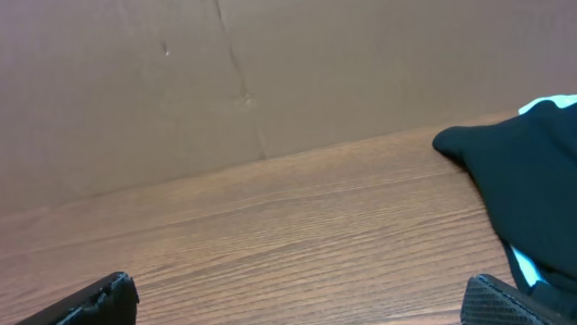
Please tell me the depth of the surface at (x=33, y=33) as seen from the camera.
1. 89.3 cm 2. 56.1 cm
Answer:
2
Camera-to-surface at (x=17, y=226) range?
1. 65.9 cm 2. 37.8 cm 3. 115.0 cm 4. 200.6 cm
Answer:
1
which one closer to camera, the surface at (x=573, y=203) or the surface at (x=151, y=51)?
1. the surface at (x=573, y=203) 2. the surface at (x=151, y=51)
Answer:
1
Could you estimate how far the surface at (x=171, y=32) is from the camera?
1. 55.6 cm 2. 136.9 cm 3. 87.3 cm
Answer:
1
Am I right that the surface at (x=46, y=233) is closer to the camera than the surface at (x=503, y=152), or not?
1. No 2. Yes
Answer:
1
